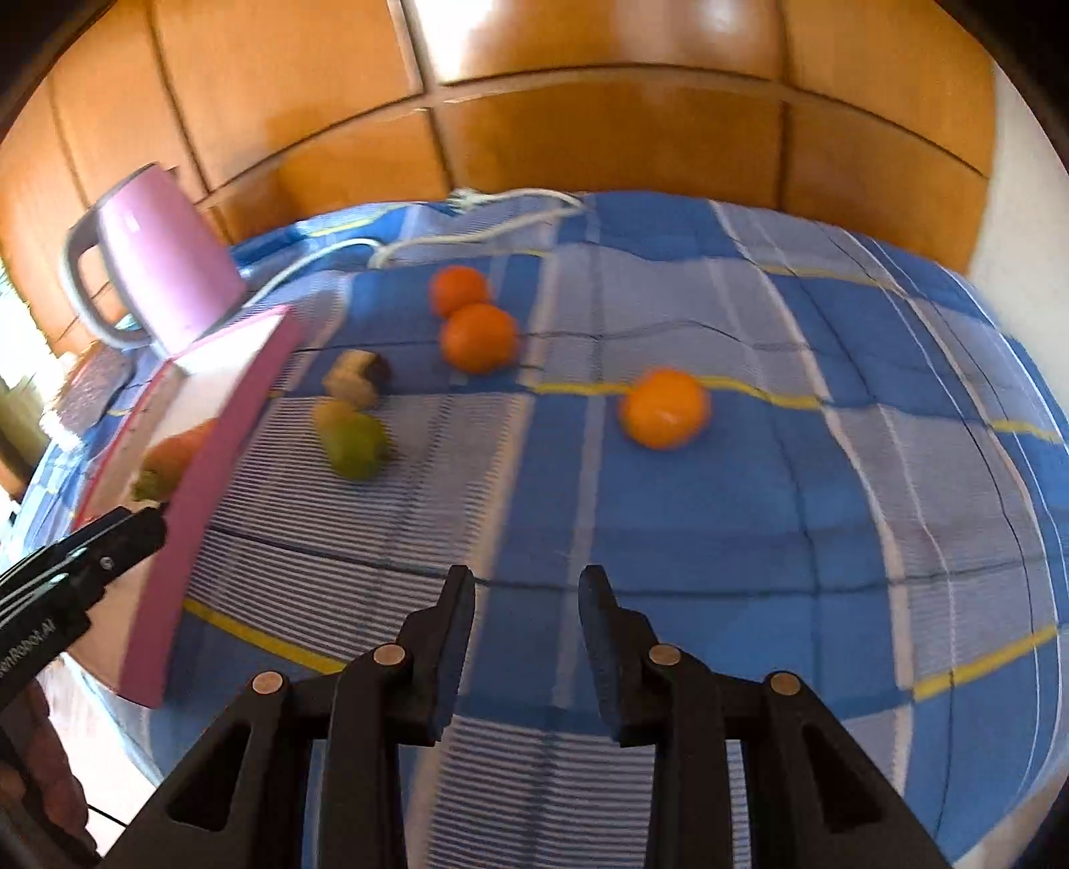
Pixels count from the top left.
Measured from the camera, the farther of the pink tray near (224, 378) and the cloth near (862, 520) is the pink tray.
